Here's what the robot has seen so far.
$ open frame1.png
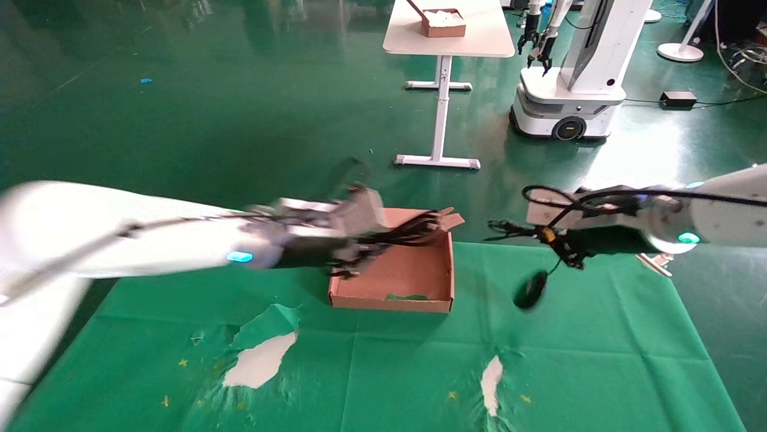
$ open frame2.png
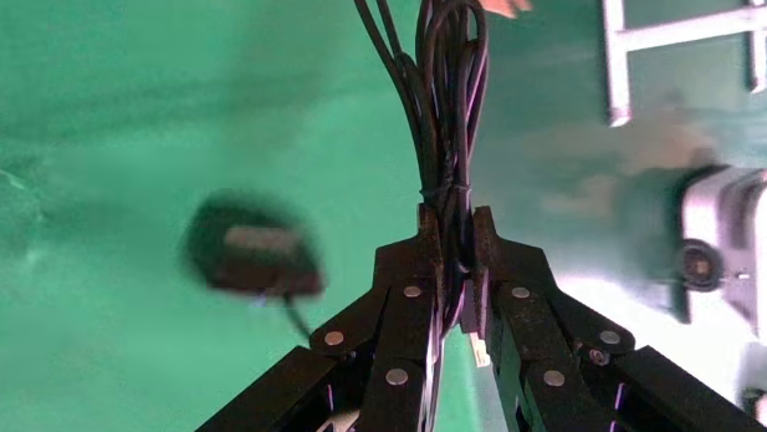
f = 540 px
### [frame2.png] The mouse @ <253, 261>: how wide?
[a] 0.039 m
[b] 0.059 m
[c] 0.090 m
b

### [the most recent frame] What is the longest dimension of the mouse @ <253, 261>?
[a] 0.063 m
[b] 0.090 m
b

